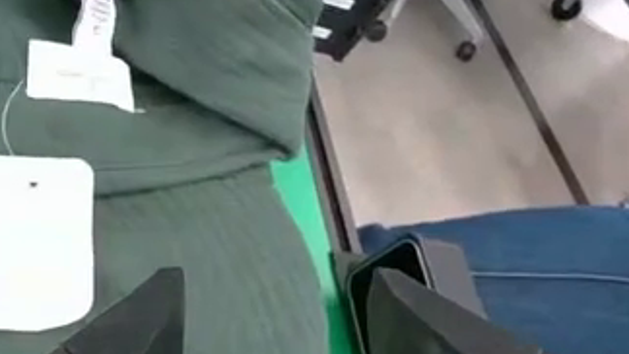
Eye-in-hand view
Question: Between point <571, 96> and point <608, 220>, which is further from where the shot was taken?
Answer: point <571, 96>

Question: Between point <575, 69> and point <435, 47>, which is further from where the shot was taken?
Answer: point <575, 69>

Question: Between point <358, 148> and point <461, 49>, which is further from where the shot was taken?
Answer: point <461, 49>

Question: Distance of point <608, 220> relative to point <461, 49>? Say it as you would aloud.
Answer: seven feet

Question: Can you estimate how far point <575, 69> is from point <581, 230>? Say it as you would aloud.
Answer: eight feet

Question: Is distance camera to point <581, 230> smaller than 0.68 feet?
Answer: no

